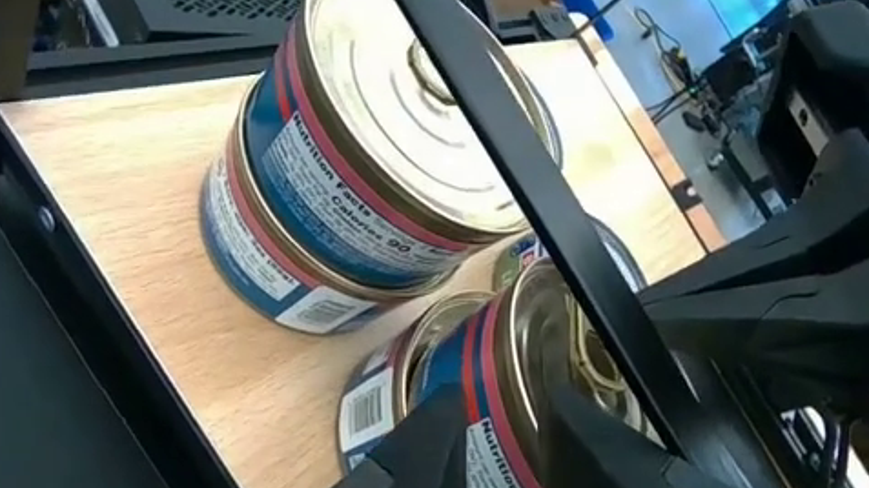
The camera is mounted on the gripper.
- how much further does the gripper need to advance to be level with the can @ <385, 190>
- 4 centimetres
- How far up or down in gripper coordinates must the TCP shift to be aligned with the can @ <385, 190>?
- 4 centimetres up
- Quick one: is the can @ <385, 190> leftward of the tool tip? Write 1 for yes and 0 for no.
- 1
